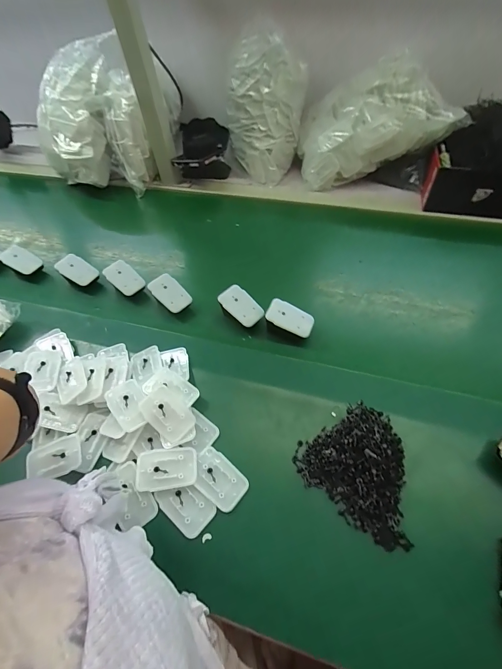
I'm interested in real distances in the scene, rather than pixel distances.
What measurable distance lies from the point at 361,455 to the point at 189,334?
0.300 m

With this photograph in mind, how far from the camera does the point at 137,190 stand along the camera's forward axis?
70.2cm

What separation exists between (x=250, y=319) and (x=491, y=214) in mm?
491

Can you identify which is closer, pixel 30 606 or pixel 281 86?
pixel 30 606

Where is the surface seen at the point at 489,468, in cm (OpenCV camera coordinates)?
(26.6, 15.0, 35.5)

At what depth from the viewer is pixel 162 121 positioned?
2.172 ft

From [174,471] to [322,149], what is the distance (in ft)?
2.077

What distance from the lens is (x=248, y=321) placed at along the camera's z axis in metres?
0.485

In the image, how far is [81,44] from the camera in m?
0.542

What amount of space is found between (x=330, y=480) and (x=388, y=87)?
666 mm

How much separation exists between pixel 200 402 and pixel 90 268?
33.0 centimetres

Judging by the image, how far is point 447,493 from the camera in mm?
357

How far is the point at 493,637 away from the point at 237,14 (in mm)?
967

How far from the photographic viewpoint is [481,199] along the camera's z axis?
1.859ft

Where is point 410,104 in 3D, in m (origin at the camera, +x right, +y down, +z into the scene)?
(0.289, -0.418, 0.578)

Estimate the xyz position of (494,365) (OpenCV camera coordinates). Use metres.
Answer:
(0.460, 0.059, 0.602)

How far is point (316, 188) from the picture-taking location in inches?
26.76

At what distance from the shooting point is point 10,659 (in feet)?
0.458

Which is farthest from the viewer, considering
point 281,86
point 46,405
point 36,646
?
point 281,86

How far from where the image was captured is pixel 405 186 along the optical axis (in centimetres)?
65.7

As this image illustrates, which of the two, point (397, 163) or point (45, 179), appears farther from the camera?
point (45, 179)

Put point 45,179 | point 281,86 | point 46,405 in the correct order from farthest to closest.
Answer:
point 45,179 → point 281,86 → point 46,405
